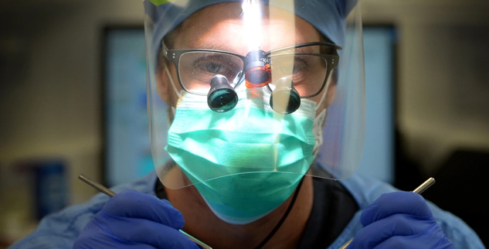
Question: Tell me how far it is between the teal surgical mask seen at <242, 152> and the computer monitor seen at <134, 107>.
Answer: roughly 48.4 centimeters

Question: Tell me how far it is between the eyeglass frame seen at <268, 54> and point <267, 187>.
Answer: roughly 11.4 centimeters

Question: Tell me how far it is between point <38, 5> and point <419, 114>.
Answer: roughly 62.4 centimeters

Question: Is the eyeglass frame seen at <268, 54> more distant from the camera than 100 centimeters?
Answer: No

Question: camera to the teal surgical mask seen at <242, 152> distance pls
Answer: It's 49.3 centimeters away.

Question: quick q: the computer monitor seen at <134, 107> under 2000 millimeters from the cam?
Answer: Yes

